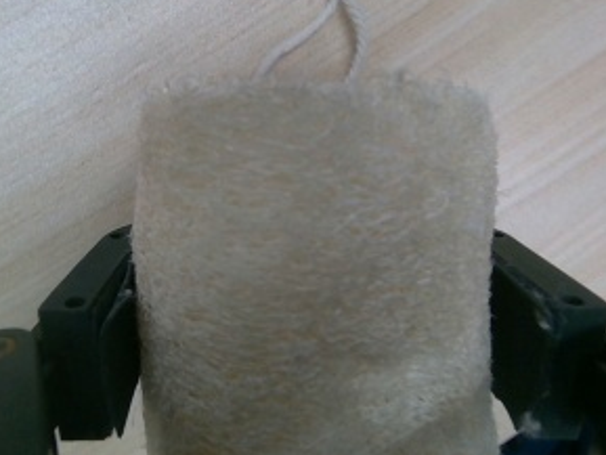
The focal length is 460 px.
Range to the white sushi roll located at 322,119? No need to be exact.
No white sushi roll in view, so I can't say.

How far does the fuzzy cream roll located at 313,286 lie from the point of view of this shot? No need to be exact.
Estimated at 6 cm.

